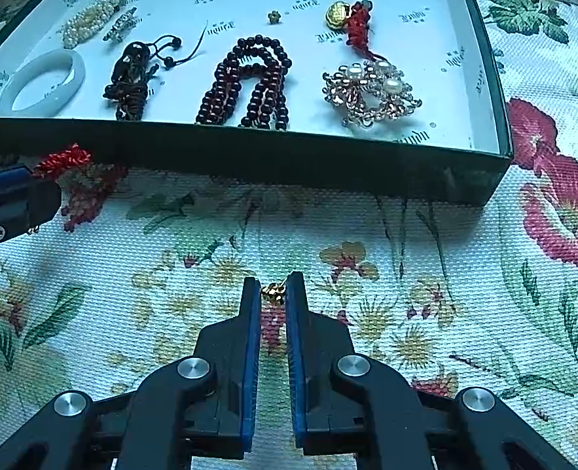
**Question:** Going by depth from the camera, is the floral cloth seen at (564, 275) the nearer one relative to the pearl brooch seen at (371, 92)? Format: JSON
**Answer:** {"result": true}

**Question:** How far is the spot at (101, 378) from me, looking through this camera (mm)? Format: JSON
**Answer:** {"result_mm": 139}

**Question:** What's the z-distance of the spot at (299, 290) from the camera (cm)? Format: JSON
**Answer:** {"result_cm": 11.0}

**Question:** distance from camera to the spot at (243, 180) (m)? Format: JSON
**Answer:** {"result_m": 0.175}

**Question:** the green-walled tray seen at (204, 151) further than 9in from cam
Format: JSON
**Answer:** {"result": false}

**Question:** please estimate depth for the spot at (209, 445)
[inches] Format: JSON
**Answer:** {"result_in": 2.6}

